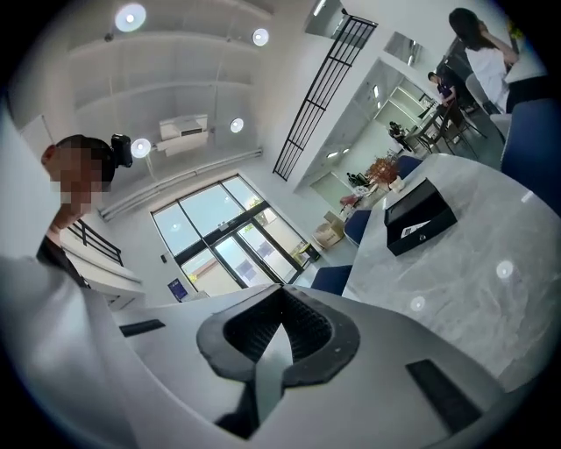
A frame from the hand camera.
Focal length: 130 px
Where along the depth axis is the point at (363,131), counting from the camera?
roughly 4.18 m
9 m — is the point at (323,157) closer than that to the camera?
yes
Find the depth of the point at (190,281).
roughly 2.73 m
Can you tell how much farther the camera is from the point at (290,151) than from the point at (344,247)?
roughly 1.16 m
